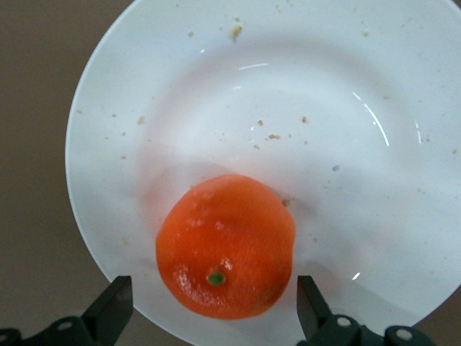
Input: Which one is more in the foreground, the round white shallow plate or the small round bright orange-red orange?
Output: The small round bright orange-red orange.
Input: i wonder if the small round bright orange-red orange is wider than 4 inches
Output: No.
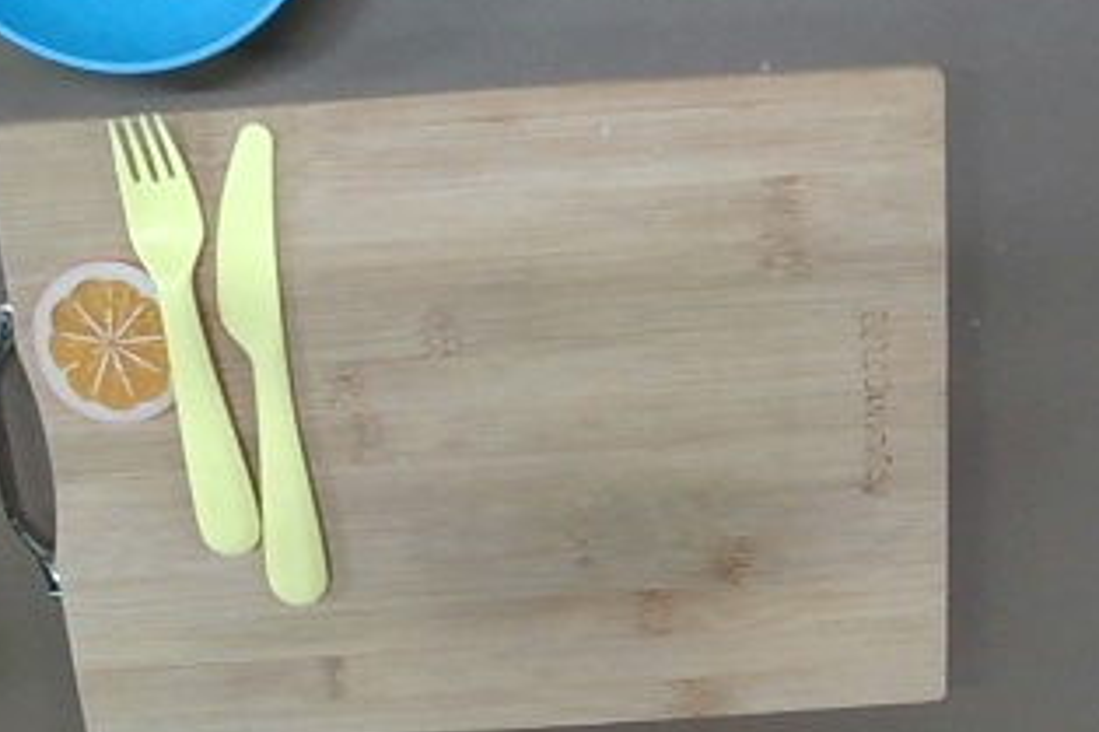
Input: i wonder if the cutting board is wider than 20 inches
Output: No.
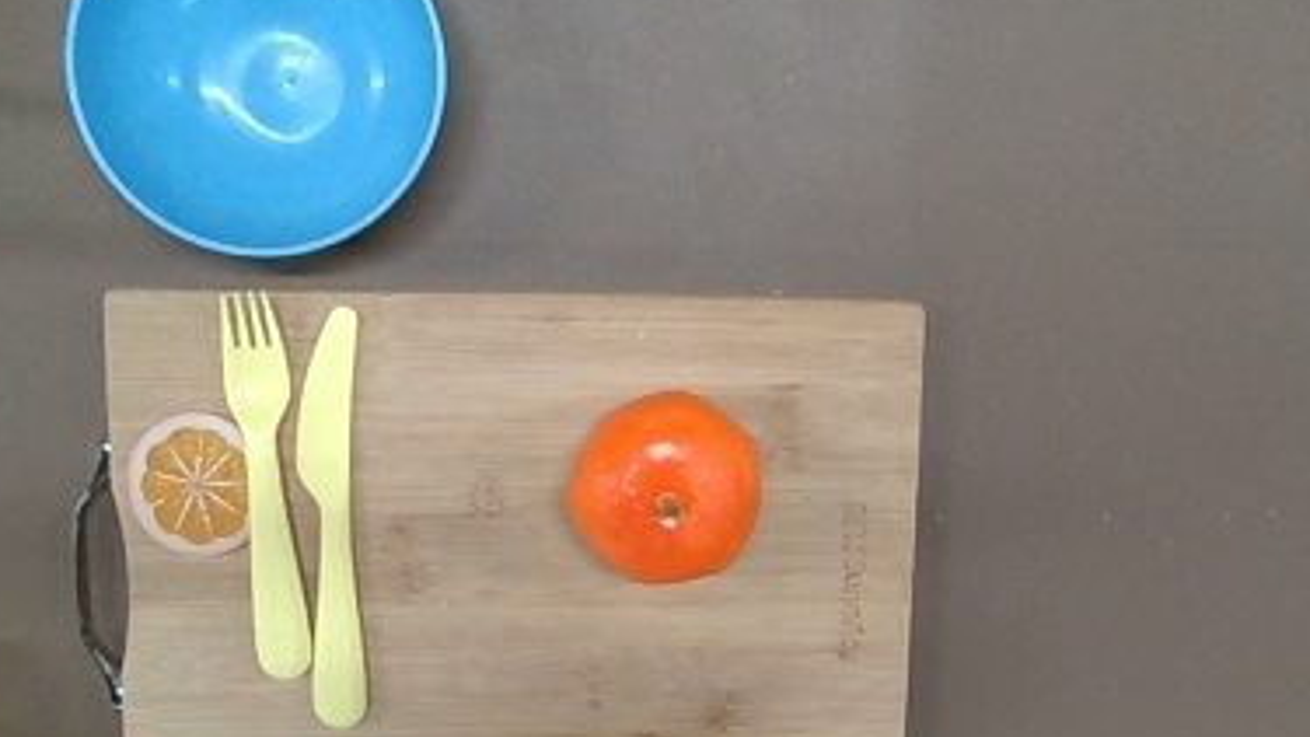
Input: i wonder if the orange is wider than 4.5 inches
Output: No.
